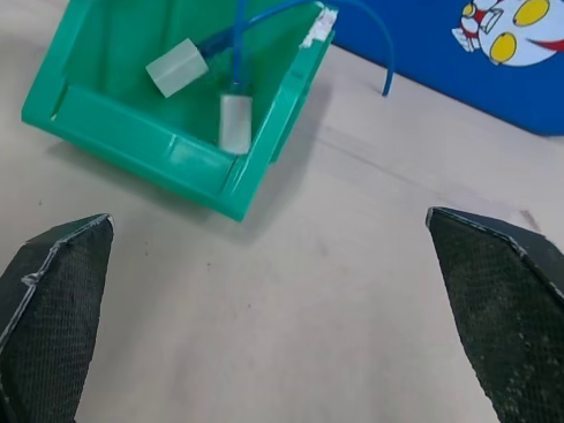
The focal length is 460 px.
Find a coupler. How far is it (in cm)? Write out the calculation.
Pixel: (177, 68)
Endpoints: (155, 83), (200, 53)
Size in pixels = sqrt((200 - 155)**2 + (83 - 53)**2) = 54 px
Real size ~ 3.1 cm
Depth = focal length * real size / size in pixels = 460 * 3.1 / 54 = 26.4 cm
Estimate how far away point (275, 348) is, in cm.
18.0
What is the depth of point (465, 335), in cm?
8.6
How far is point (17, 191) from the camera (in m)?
0.203
